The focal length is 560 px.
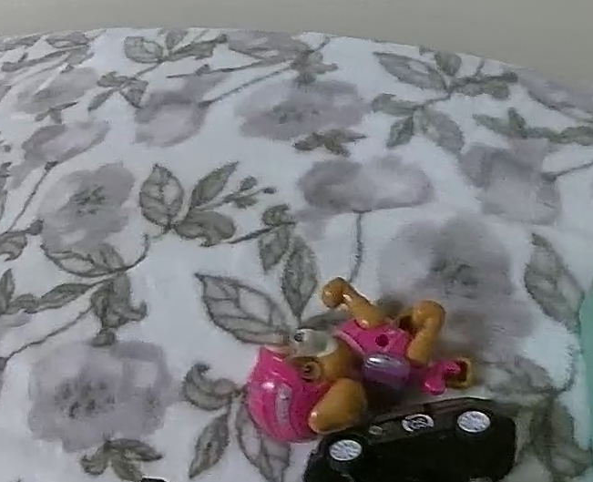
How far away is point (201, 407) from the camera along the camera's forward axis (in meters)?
0.218

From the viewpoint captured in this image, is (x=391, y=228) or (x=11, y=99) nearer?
(x=391, y=228)

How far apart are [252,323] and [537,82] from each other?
238 mm

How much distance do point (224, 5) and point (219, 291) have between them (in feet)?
0.897

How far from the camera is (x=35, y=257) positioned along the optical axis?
0.947ft

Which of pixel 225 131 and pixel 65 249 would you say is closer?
pixel 65 249

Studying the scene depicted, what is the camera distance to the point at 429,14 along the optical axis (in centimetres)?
36.4

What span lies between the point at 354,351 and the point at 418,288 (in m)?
0.055

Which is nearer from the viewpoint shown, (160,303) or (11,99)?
(160,303)

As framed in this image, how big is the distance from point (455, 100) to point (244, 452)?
23.4cm

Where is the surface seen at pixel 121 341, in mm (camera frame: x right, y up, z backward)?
(-81, -43, -245)

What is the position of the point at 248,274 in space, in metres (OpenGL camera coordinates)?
(-0.022, -0.015, -0.257)

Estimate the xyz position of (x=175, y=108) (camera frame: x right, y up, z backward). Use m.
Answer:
(-0.080, 0.086, -0.353)

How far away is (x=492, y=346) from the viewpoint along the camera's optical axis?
8.50 inches

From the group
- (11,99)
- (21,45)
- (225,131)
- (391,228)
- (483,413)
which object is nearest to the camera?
(483,413)

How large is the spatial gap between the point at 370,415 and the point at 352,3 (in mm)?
307

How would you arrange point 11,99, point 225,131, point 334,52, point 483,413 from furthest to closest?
point 11,99, point 334,52, point 225,131, point 483,413

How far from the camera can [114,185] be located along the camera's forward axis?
31.4cm

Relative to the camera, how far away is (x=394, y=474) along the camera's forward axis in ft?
0.545

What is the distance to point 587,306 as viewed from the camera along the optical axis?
203 mm

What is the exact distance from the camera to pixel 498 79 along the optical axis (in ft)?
1.091

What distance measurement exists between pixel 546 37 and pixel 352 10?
139mm

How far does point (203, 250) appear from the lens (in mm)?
270
